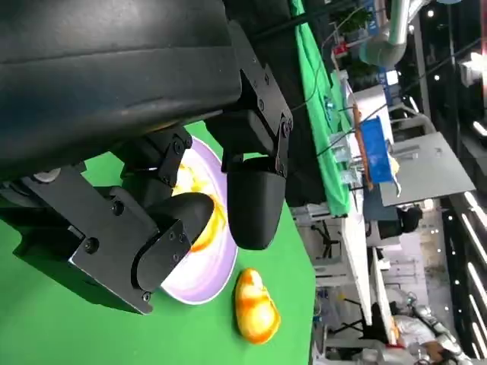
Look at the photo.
Input: Find the true width of the loose bread. Measure in cm.
Output: Best guess: 5.8 cm.
Input: Distance of the loose bread from the lens? Measure in cm.
Output: Looks like 41.1 cm.
Input: What's your best estimate of how long the loose bread is? Measure in cm.
Output: around 9.5 cm
Input: Estimate how far from the lens the plate is. Measure in cm.
Output: That's 36.2 cm.
